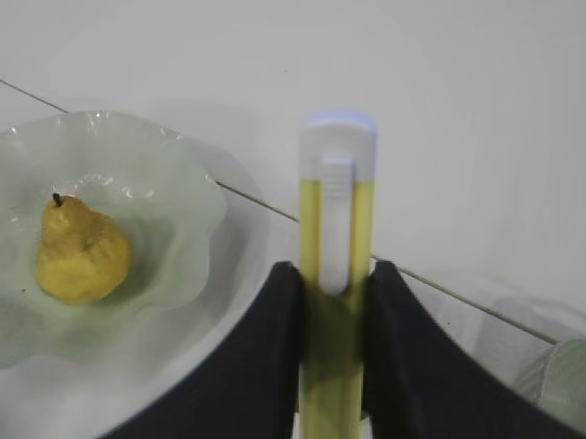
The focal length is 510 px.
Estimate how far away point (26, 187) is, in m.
0.441
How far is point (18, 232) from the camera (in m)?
0.431
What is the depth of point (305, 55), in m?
0.612
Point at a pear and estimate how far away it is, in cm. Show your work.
Position in the image: (84, 252)
Edges: (77, 304), (91, 211)
Size in the image = sqrt((91 - 77)**2 + (304 - 211)**2) = 94 px
Actual size ~ 7.2 cm
Depth = focal length * actual size / size in the image = 510 * 7.2 / 94 = 39.1 cm
